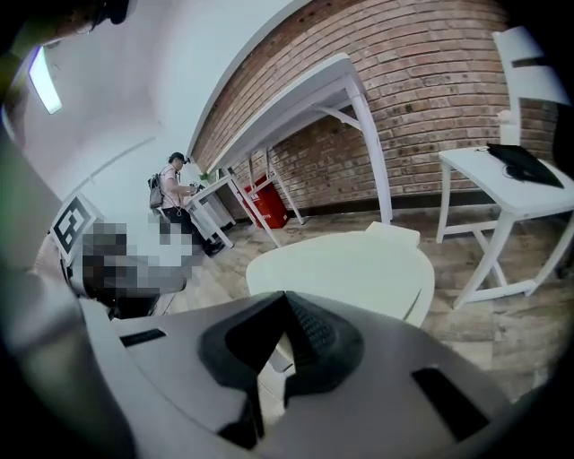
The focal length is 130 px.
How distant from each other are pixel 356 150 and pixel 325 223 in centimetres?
58.2

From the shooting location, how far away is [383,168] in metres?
0.59

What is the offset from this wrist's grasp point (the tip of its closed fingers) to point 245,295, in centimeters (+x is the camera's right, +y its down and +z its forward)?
(-28.0, 40.9, 71.8)

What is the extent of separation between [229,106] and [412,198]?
1642 mm

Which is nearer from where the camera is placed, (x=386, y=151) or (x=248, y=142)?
(x=248, y=142)

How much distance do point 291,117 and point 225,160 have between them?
384mm

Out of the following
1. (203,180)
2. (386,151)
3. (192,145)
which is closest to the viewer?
(386,151)

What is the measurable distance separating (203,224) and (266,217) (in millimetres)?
1386

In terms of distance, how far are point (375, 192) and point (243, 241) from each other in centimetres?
141.9

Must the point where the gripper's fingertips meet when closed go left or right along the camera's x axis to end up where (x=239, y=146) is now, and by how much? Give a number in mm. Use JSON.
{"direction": "left", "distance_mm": 203}

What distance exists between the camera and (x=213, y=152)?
58.41 inches

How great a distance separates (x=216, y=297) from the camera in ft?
3.06

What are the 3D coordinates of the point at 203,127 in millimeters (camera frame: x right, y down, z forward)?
(-1038, -1204, 1275)

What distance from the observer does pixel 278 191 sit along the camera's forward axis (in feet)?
4.37

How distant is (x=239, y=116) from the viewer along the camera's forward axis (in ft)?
3.19

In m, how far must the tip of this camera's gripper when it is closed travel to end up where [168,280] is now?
0.14

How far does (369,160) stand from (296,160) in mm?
533

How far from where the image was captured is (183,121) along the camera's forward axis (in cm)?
117.7

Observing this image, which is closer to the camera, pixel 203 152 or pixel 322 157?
pixel 322 157

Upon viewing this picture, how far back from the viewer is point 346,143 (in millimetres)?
732

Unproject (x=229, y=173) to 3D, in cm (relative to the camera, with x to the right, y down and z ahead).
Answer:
(-35.2, -31.5, 74.0)

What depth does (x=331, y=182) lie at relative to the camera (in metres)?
0.97

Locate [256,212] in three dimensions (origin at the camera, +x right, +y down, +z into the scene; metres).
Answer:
(-0.206, -0.088, 0.876)

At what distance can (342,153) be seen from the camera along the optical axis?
78.8cm

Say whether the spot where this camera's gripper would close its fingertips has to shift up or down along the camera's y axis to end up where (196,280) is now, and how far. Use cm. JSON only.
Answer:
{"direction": "down", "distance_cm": 56.8}

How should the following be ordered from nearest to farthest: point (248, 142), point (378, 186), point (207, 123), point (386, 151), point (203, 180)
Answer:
point (378, 186) < point (248, 142) < point (386, 151) < point (207, 123) < point (203, 180)
